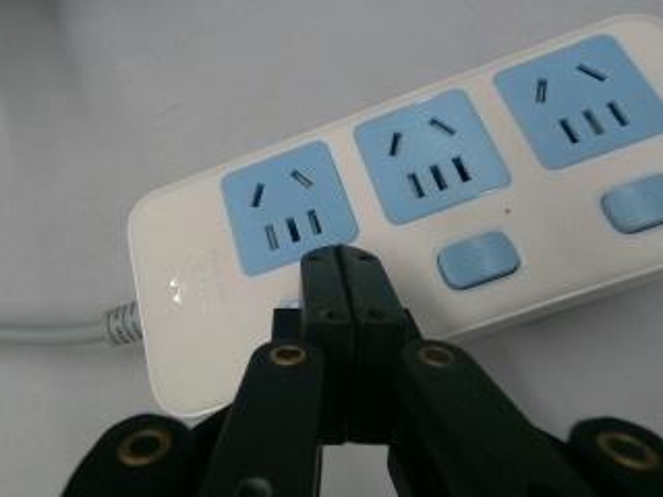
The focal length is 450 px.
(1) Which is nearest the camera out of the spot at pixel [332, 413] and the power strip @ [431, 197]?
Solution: The spot at pixel [332, 413].
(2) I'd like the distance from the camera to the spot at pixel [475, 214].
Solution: 12.1 cm.
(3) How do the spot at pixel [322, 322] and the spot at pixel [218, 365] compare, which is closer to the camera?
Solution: The spot at pixel [322, 322].
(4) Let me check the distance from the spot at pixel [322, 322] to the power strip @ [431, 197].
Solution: 6.3 cm.
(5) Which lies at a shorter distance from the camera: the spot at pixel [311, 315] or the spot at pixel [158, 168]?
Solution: The spot at pixel [311, 315].
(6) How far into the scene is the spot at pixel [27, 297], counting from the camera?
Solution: 16.7 cm.
